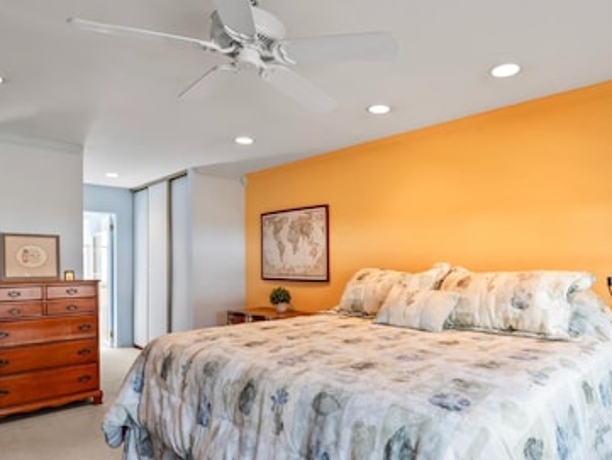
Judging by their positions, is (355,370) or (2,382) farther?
(2,382)

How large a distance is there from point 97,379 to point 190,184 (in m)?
2.23

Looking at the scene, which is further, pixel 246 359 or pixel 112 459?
pixel 112 459

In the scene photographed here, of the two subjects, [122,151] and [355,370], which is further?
[122,151]

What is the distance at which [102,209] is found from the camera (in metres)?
6.63

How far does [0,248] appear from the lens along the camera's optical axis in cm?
405

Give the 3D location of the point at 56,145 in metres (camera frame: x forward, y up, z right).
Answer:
(4.29, 0.73, -2.18)

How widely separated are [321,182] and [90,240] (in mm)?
4611

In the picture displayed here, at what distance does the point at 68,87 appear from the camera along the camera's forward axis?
2.96m

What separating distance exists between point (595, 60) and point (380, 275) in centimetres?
191

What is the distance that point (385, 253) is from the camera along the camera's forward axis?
12.5 ft

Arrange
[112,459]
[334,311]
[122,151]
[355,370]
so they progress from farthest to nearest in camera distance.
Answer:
[122,151] → [334,311] → [112,459] → [355,370]

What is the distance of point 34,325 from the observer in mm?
3809

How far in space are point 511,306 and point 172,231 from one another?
4382 mm

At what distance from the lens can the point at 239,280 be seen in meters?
5.42

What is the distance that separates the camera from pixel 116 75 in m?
2.76

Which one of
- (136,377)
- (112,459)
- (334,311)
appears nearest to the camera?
(136,377)

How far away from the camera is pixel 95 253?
7305 millimetres

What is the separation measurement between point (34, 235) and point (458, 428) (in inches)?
164

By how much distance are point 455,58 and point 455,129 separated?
107 cm

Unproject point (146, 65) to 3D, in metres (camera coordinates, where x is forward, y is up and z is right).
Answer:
(2.61, 0.88, -0.84)

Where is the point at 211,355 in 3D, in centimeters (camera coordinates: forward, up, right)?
(203, -57, -42)

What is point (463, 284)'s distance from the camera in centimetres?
278
